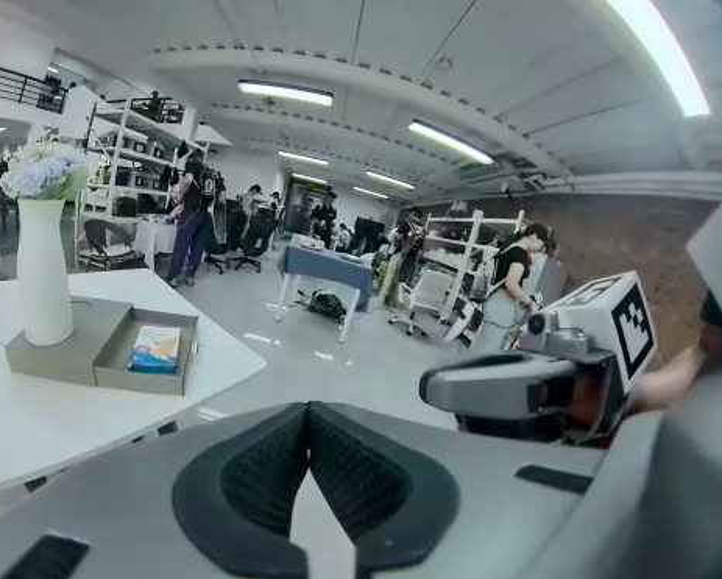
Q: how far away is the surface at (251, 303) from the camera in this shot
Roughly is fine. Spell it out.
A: Two hundred forty-four centimetres.
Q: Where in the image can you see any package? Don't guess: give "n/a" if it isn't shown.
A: (156, 350)
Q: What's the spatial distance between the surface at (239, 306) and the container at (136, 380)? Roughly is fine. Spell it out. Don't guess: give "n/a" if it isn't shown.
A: Two hundred twenty-two centimetres.
